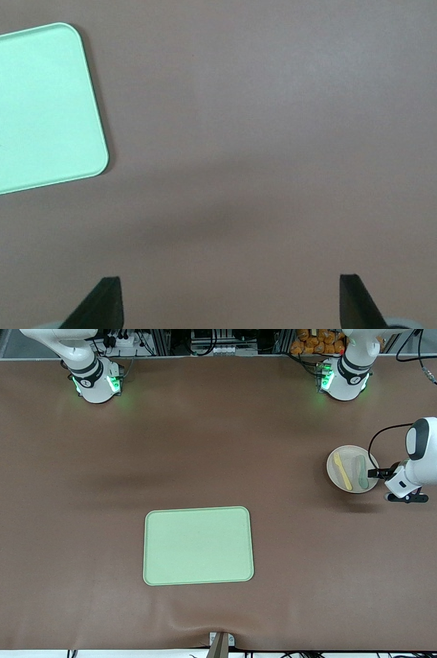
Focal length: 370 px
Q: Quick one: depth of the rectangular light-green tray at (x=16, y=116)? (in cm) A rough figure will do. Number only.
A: 68
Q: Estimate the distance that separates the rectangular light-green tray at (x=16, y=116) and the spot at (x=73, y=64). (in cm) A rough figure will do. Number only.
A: 14
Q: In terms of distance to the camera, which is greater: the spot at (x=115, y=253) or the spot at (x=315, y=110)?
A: spot at (x=115, y=253)
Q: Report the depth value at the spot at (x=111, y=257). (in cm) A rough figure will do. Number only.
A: 70
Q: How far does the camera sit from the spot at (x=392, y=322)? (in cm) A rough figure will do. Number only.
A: 64
